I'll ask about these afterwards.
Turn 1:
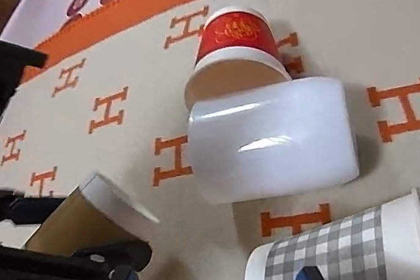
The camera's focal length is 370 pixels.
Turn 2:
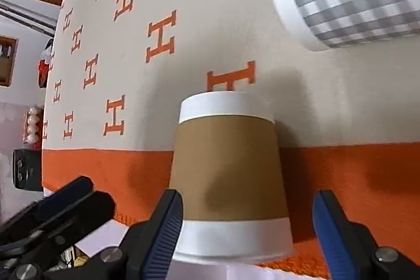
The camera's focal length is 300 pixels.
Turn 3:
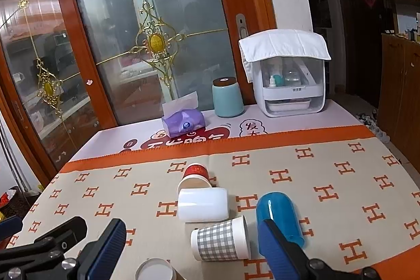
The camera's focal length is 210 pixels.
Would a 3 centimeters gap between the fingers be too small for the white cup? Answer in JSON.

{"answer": true}

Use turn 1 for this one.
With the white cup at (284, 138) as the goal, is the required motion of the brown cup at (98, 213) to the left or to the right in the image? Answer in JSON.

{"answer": "right"}

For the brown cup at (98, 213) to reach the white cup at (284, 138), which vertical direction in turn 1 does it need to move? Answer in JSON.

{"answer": "up"}

